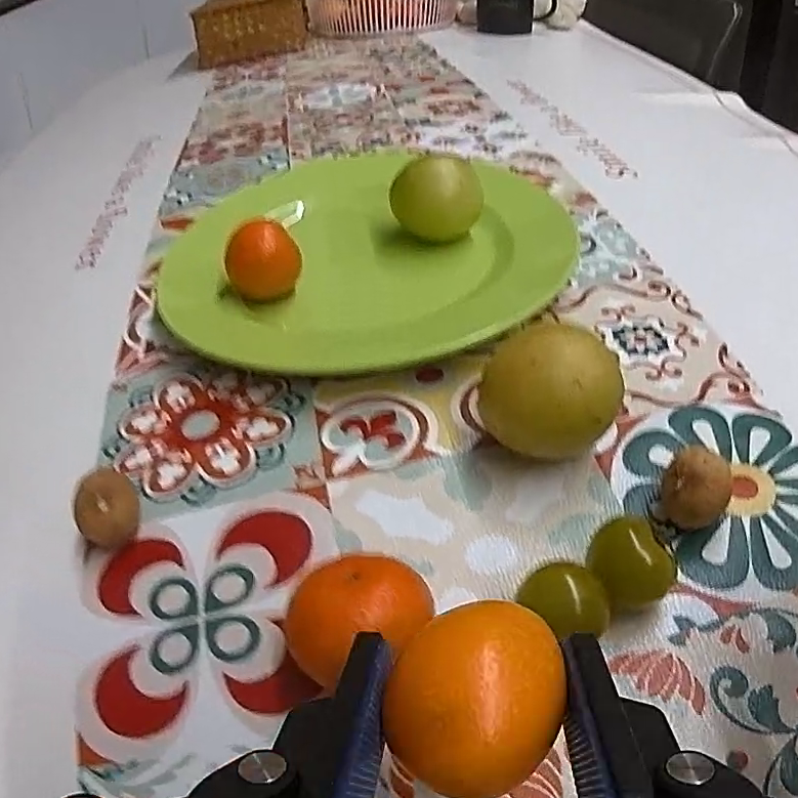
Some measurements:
To get rid of the green fruit at (552, 389) with a single half-width crop, which side should I cut away, right or left?
Answer:
right
To make 'the orange at (478, 689) is ___ the camera than the green fruit at (552, 389)' true, which would you put in the blank, farther from or closer to?
Answer:
closer to
From the viewpoint of someone looking back toward the camera, is the green fruit at (552, 389) on their right or left?
Answer:
left
If the green fruit at (552, 389) were moved to exactly where the orange at (478, 689) is, would it look bigger in the photo?
Answer:
yes
Scrolling through this picture from its upper end, which of the orange at (478, 689) or the green fruit at (552, 389) do you come across first?
Answer:
the green fruit
